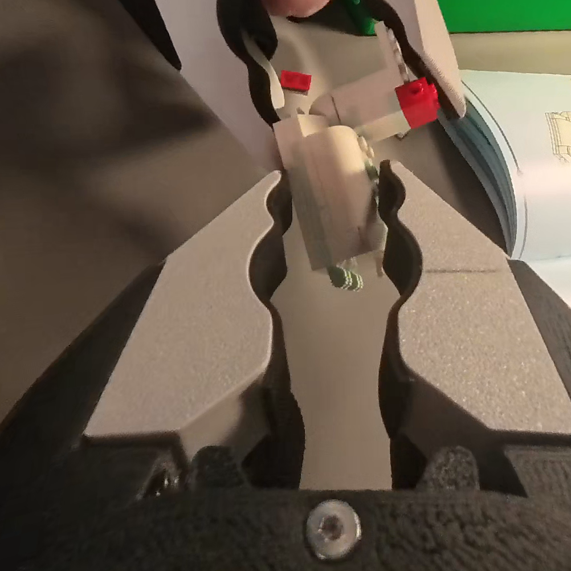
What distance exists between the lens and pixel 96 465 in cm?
6.8

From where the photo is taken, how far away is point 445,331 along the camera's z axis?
0.079 metres

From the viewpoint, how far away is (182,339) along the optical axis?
0.083 m

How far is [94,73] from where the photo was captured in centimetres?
20.9

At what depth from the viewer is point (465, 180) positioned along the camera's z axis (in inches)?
8.86

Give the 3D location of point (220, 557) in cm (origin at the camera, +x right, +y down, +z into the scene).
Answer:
(-0.6, 2.7, 5.5)

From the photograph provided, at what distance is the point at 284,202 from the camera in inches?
5.02

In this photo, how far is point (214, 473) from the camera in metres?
0.065

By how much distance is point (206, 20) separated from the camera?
0.146 m

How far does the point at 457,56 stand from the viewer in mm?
274
